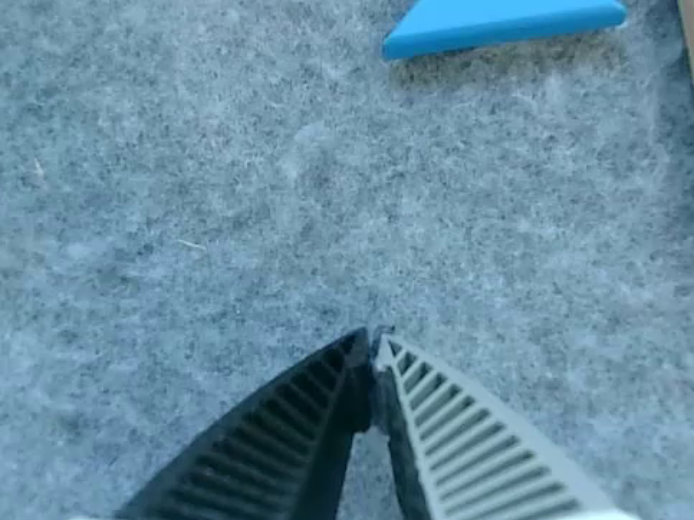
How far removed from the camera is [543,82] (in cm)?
12.9

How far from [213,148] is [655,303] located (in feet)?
0.32

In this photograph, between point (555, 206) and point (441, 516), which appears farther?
point (555, 206)

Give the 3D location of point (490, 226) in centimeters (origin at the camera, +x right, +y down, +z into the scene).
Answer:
(2.9, -0.7, 13.0)

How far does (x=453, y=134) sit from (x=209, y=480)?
0.08 m

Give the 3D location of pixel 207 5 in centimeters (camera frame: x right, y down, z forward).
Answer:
(-3.0, -5.6, 14.4)

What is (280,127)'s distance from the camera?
0.14 metres

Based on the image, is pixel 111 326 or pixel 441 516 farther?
pixel 111 326

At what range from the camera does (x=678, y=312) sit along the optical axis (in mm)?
122

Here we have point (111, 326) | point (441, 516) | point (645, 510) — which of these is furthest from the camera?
point (111, 326)

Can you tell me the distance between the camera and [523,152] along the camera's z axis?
0.424 ft

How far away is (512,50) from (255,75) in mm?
55

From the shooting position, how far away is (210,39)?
143 millimetres

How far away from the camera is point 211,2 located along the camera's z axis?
0.14 metres

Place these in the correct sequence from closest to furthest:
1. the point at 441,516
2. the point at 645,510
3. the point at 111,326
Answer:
the point at 441,516, the point at 645,510, the point at 111,326

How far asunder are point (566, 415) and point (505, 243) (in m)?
0.04

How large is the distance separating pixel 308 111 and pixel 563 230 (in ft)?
0.19

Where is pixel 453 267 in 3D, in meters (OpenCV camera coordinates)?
(0.022, 0.002, 0.131)

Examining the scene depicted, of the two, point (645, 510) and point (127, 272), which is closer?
point (645, 510)

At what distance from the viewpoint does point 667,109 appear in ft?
0.41

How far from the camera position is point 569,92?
0.13 metres

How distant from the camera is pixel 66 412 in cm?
14.4

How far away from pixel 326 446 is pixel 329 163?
0.197 feet
